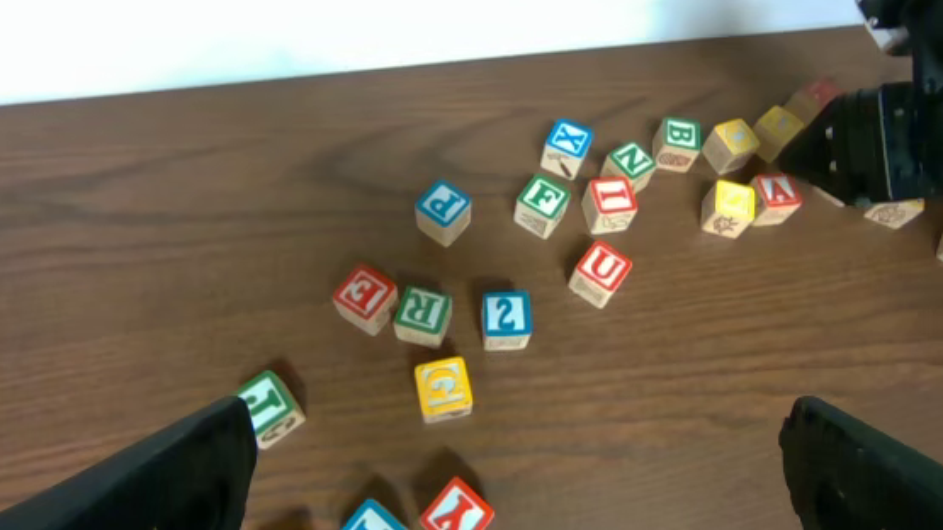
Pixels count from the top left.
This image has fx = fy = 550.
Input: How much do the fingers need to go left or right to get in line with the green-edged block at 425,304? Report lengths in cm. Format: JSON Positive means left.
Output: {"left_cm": 5.6}
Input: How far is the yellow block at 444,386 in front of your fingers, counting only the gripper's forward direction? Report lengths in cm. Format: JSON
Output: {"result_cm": 18.5}
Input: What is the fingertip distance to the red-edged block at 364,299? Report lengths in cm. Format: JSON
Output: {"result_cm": 27.2}
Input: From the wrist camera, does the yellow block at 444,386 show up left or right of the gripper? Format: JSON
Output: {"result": "left"}
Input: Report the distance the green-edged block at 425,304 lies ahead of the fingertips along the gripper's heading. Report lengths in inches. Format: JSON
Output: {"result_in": 8.9}
